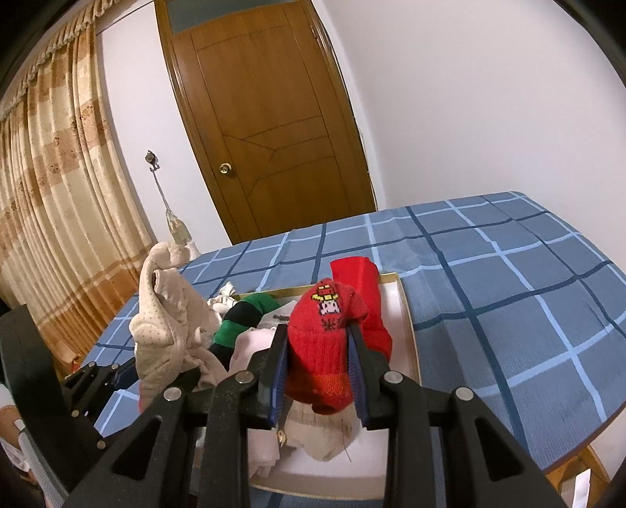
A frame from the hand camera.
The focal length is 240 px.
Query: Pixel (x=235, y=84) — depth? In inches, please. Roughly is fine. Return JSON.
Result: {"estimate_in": 32}
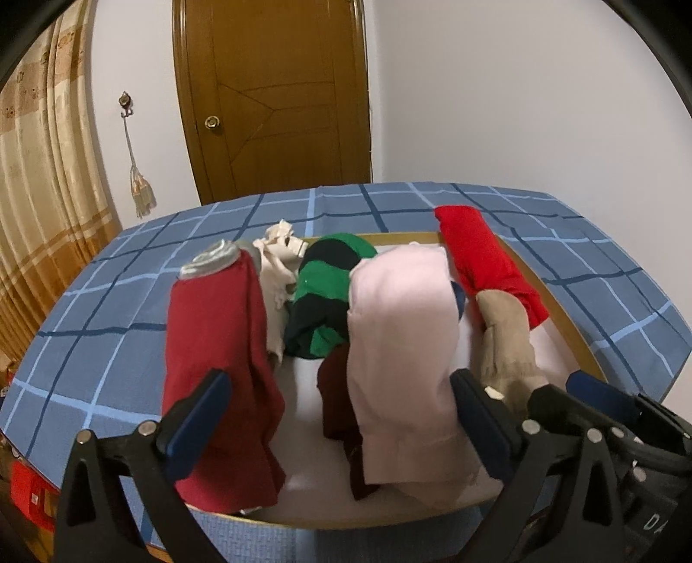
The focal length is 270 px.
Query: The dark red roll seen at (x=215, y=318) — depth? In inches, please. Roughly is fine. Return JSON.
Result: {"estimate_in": 4}
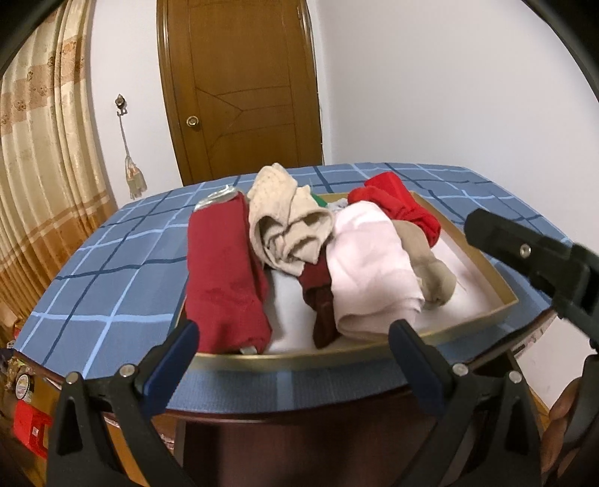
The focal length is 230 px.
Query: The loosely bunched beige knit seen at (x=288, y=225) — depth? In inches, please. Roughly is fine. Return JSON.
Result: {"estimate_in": 7}
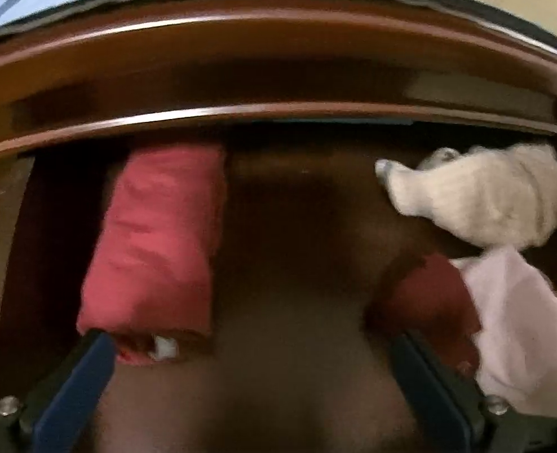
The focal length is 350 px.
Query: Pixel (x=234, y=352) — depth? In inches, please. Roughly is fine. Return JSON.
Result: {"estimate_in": 6}
